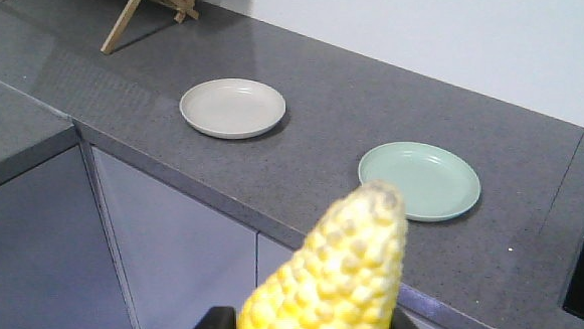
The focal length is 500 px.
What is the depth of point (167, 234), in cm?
100.6
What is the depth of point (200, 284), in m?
1.048
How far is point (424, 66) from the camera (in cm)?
114.7
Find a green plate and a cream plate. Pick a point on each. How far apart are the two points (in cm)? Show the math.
Green plate: at (438, 184), depth ≈ 84.7 cm
Cream plate: at (232, 109), depth ≈ 97.8 cm
Difference in the image plane ≈ 40.0 cm
Depth difference = 97.8 − 84.7 = 13.1 cm
Total distance = √(difference in the image plane² + depth difference²) = √(40.0² + 13.1²) = 42.1 cm
